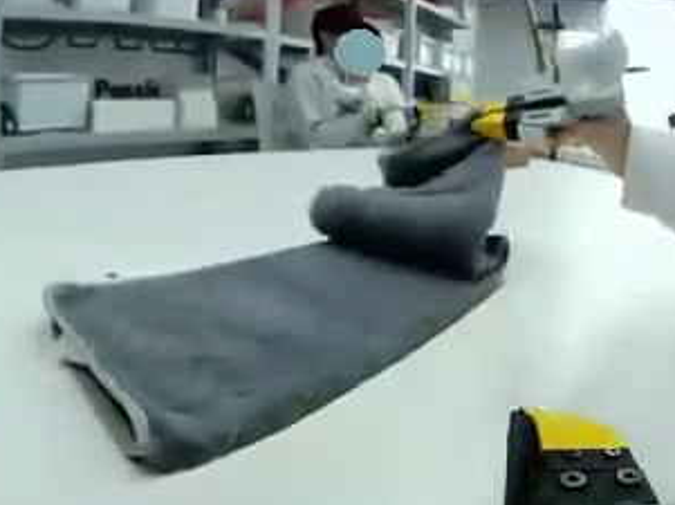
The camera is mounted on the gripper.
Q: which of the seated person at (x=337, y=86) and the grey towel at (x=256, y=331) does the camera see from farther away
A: The seated person
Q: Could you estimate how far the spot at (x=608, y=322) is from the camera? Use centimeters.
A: 35.0 centimeters
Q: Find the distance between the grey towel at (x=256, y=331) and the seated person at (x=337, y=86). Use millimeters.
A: 1696 millimeters
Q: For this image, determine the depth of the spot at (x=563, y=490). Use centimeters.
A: 8.2 centimeters
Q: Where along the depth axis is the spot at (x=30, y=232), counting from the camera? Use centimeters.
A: 42.5 centimeters
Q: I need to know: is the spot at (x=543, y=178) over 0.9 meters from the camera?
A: Yes
